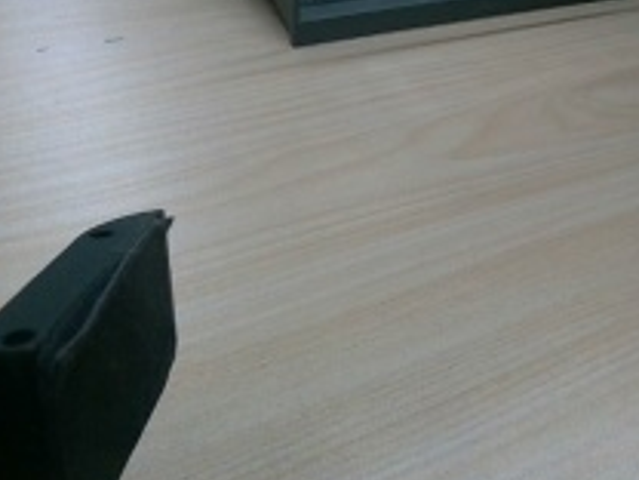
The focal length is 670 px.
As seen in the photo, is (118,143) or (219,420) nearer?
(219,420)

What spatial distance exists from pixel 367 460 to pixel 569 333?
77 millimetres

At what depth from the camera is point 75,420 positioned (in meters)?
0.073

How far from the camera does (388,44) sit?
0.357 metres

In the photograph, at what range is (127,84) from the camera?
0.311 metres

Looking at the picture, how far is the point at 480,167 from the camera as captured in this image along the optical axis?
0.269 m

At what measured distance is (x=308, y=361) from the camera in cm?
19.0

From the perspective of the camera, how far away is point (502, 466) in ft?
0.546

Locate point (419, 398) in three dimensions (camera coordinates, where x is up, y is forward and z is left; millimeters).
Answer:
(-43, 181, -27)

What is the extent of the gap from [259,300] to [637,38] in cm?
30.4

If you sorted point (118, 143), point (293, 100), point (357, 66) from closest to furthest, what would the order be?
point (118, 143) → point (293, 100) → point (357, 66)

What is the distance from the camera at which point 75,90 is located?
1.002 feet

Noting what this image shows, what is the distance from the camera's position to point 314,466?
0.166m

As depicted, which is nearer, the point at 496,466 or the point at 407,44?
the point at 496,466

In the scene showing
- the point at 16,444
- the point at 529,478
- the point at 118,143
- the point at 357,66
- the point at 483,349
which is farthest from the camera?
the point at 357,66

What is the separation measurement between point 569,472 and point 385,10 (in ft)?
0.876

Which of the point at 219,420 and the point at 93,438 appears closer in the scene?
the point at 93,438

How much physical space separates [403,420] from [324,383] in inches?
0.94

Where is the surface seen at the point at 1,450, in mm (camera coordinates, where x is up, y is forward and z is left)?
(-21, 71, 32)

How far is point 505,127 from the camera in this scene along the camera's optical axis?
294 millimetres

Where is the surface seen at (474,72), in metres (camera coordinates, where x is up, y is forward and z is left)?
(0.086, 0.335, -0.080)

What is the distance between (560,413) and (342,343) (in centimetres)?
6.3

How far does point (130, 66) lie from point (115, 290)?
269 millimetres
